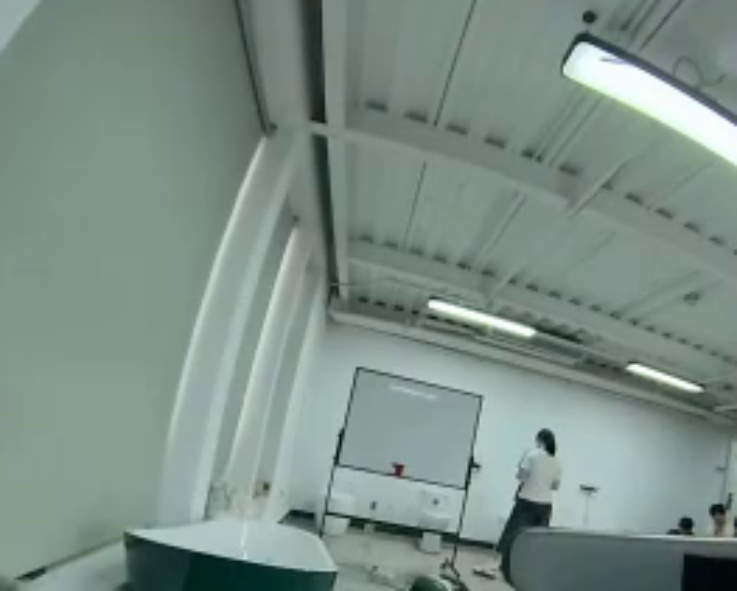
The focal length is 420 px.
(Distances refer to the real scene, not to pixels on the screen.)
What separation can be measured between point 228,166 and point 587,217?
212.9cm

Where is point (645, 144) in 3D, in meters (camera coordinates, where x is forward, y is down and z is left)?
(2.037, -0.904, -1.416)

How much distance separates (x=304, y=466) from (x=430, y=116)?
3.372 metres

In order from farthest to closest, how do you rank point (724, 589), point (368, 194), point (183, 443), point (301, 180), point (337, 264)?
point (337, 264)
point (368, 194)
point (301, 180)
point (183, 443)
point (724, 589)

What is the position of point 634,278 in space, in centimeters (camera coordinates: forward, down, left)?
(337.9, -26.9, -231.3)

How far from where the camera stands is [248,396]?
3123 mm

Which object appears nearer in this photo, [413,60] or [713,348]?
[413,60]

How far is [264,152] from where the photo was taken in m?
2.457

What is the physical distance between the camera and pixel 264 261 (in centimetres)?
297.7

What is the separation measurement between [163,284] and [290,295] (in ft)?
5.623

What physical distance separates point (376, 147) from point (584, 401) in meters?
3.375

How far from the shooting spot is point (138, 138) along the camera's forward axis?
53.37 inches

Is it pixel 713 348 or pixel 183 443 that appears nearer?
pixel 183 443

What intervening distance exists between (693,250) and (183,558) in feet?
10.978

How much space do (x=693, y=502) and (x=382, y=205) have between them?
186.59 inches

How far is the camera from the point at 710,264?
2486 millimetres

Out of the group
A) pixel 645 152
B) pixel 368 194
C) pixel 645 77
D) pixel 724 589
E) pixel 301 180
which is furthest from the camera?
pixel 368 194

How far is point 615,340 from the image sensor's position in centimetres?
407.8

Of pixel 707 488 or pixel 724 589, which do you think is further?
pixel 707 488

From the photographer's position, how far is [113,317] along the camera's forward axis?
1.410 metres

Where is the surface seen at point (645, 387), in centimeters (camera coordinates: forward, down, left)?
(404.0, 88.8, -309.2)

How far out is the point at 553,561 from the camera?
0.106 m

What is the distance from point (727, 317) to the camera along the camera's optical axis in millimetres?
3277
